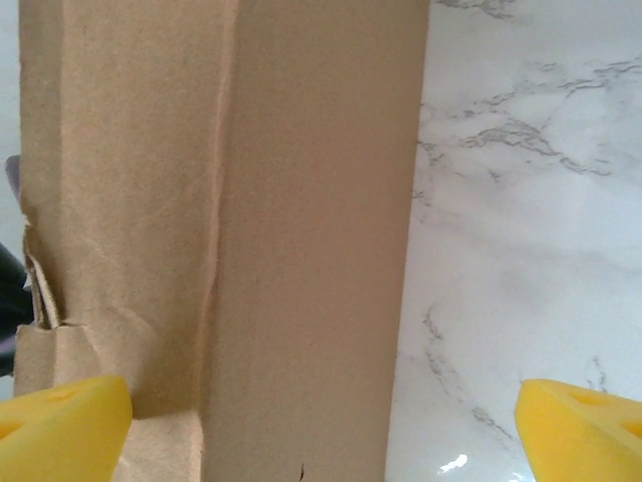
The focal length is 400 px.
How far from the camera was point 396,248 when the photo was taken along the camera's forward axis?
207mm

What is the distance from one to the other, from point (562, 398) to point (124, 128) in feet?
0.363

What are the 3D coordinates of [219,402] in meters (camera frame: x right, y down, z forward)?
(-0.023, 0.036, 0.089)

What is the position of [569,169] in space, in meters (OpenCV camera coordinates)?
(0.110, -0.033, 0.173)

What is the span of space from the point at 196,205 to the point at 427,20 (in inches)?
7.69

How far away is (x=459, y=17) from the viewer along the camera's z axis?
0.677 ft

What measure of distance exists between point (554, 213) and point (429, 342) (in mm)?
91

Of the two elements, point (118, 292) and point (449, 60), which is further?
point (449, 60)

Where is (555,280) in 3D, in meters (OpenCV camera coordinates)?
(0.106, 0.016, 0.177)

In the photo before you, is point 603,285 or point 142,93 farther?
point 603,285

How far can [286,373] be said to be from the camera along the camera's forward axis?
4.43 inches

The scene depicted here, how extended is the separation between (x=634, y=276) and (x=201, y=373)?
17.0 centimetres

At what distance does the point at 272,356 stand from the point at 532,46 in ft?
0.602

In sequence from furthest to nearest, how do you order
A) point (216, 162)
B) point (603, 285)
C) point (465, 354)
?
1. point (465, 354)
2. point (603, 285)
3. point (216, 162)

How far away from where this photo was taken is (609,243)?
164 millimetres

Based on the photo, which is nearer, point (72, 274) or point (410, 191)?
point (72, 274)

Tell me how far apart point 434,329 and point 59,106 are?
19.1cm

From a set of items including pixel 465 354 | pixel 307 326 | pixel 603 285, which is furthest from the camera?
pixel 465 354

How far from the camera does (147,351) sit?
9.0 centimetres

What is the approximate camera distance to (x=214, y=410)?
89 millimetres

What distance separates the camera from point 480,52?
199mm

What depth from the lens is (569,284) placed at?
0.173 meters

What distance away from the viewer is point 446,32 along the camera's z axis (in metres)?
0.211
